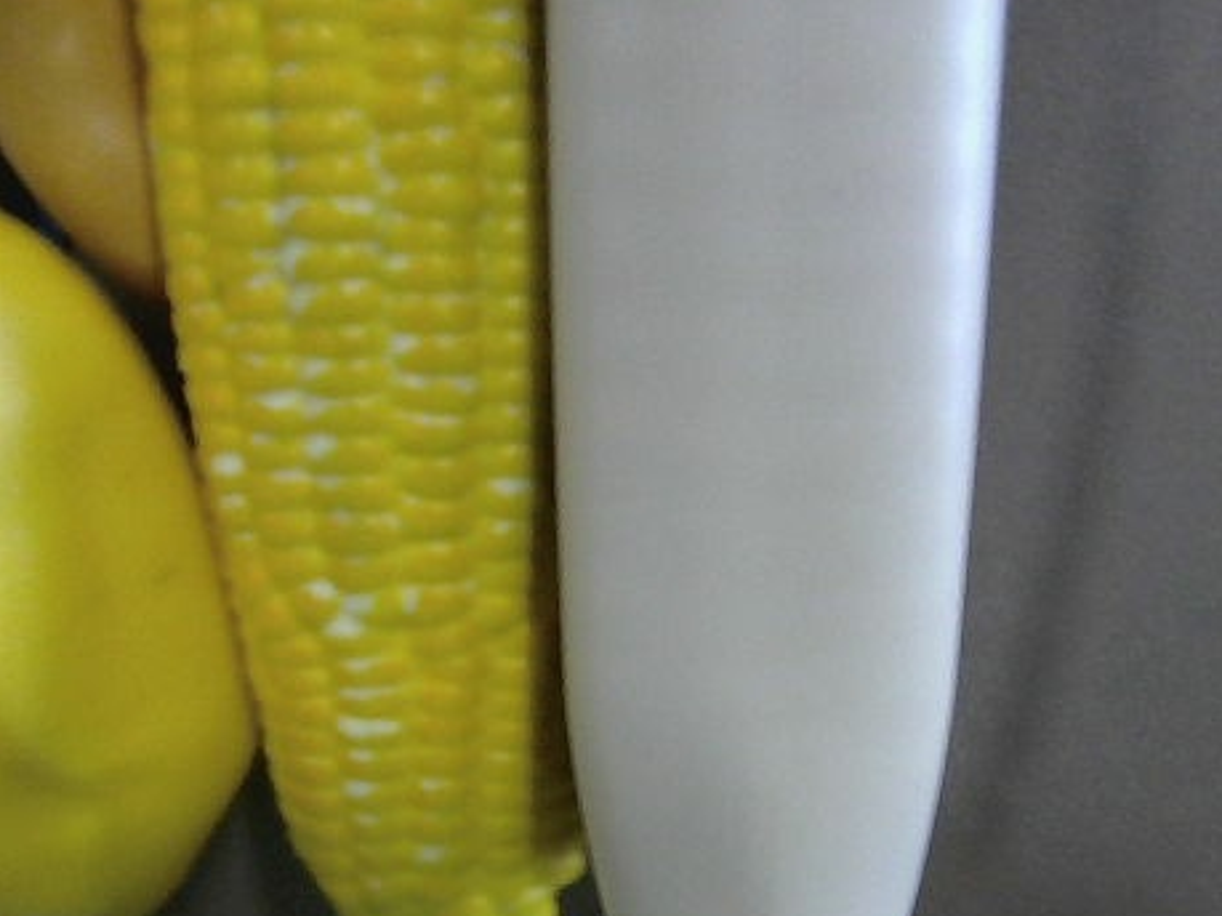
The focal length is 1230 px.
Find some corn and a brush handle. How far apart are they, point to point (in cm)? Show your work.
Corn: pixel (344, 123), depth ≈ 11.1 cm
Brush handle: pixel (776, 142), depth ≈ 9.8 cm
Gap in the image plane ≈ 3.8 cm
Depth gap = 11.1 - 9.8 = 1.3 cm
Straight-line distance = √(gap in the image plane² + depth gap²) = √(3.8² + 1.3²) = 4.0 cm
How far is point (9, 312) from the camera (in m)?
0.131
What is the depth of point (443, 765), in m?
0.133
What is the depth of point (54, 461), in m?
0.132
